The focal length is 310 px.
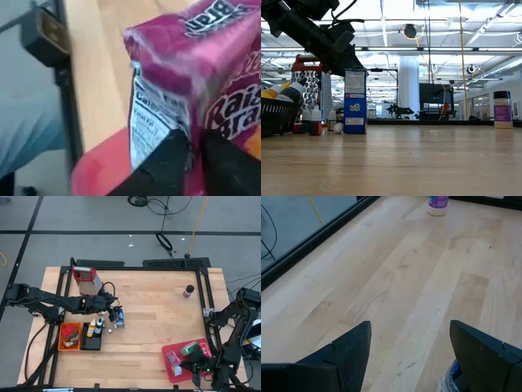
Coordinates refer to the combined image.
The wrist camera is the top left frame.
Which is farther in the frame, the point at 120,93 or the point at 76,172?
the point at 120,93

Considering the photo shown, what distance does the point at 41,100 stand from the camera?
2.788 ft

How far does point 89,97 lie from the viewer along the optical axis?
0.316 meters

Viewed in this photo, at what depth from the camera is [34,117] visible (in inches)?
31.99

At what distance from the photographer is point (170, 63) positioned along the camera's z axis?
0.097 m

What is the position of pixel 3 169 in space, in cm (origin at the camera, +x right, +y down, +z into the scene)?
(-30.4, 17.1, 77.8)

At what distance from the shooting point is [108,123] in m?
0.289

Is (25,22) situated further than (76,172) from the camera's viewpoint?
Yes

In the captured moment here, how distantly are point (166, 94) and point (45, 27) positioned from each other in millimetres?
256

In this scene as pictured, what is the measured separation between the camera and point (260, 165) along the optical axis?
73mm

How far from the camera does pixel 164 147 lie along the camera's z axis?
0.290 ft

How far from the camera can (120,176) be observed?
0.203 metres

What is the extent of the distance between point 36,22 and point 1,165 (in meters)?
0.543

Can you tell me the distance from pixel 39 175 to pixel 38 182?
0.100 ft

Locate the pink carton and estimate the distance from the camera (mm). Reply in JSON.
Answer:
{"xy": [238, 68], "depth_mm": 100}

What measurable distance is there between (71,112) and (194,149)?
229mm

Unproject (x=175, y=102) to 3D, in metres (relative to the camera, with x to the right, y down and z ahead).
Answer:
(0.015, 0.001, 0.100)

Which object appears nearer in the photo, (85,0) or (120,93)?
(120,93)
